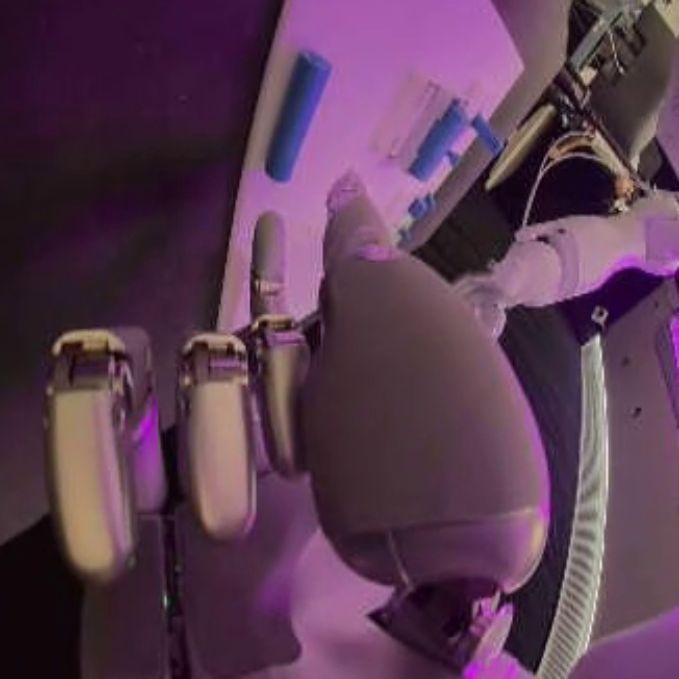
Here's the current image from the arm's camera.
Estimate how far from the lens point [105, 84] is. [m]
0.052 metres.

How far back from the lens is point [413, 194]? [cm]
33.6 centimetres.

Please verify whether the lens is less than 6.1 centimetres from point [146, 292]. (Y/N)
N.

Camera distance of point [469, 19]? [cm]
13.4 centimetres.

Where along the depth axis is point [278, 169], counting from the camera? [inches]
4.6 inches.

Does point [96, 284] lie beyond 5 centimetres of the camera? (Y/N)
Y.

